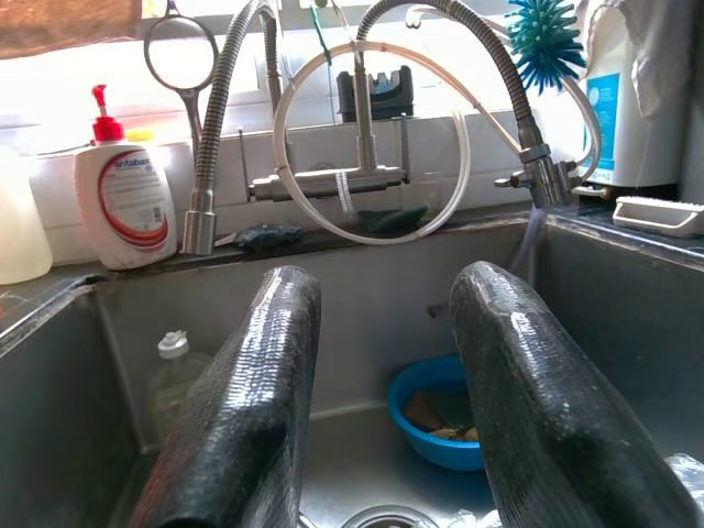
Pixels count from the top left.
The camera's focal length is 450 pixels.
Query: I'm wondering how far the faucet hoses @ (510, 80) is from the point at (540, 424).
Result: About 36.8 centimeters.
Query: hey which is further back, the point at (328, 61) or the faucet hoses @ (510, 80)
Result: The point at (328, 61).
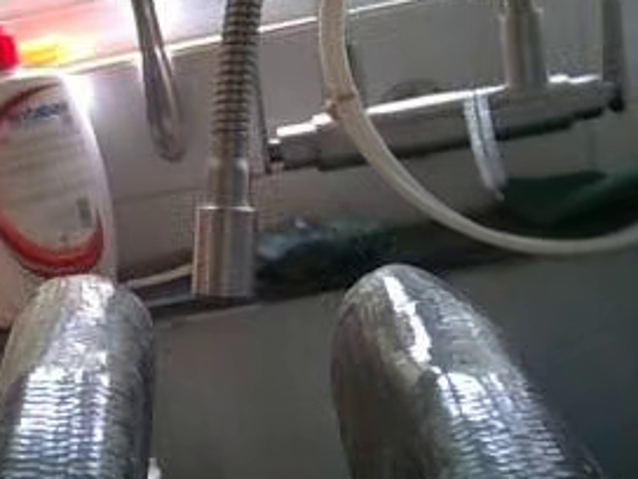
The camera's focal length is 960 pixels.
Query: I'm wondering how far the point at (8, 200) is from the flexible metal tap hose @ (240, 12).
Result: About 19.5 centimeters.
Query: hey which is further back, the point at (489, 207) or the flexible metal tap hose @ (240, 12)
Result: The point at (489, 207).
